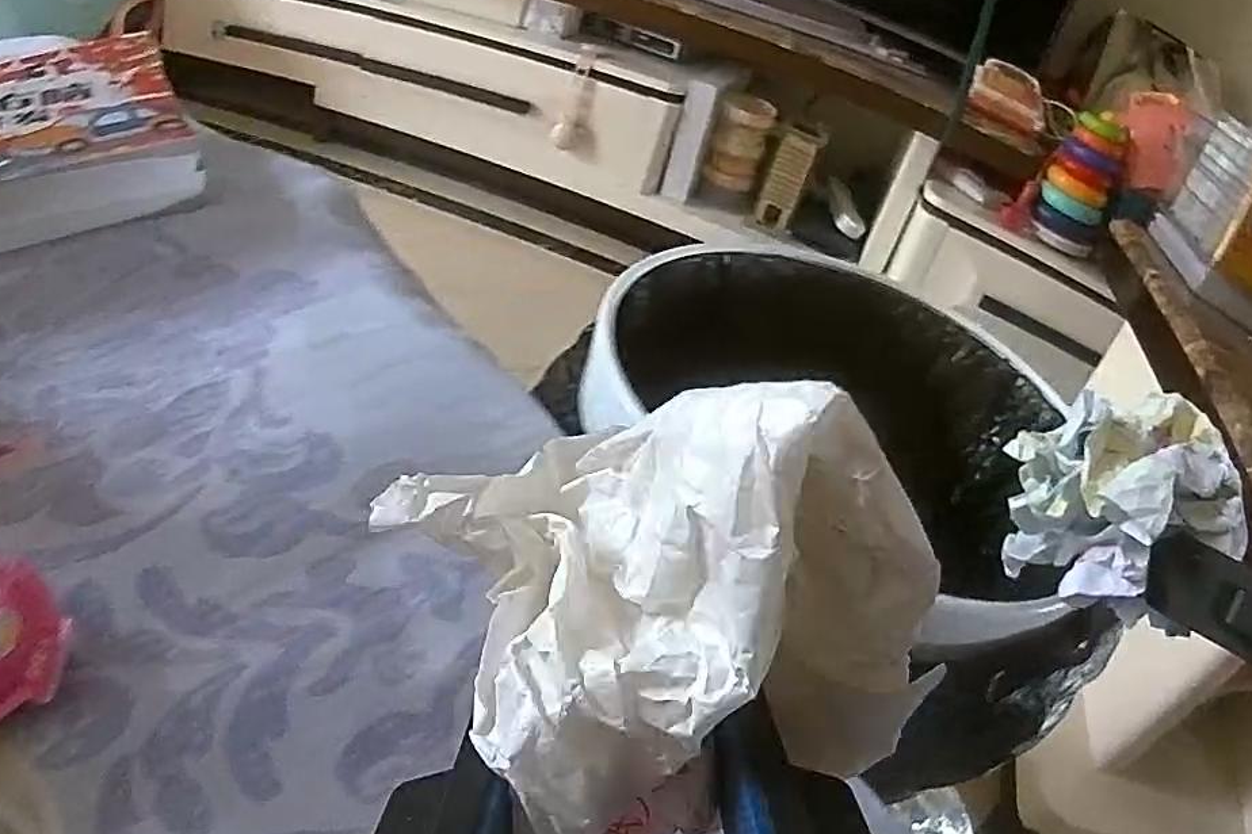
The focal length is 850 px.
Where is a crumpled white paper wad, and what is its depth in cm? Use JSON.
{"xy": [689, 570], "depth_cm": 9.5}
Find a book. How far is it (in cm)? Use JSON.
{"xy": [25, 149], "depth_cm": 26.2}
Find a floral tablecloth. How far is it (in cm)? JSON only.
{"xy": [231, 435], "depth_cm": 21.9}
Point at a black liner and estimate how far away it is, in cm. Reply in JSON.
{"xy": [648, 284], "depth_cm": 30.0}
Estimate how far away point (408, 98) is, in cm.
132.9
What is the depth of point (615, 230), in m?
1.38
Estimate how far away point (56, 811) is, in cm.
13.5
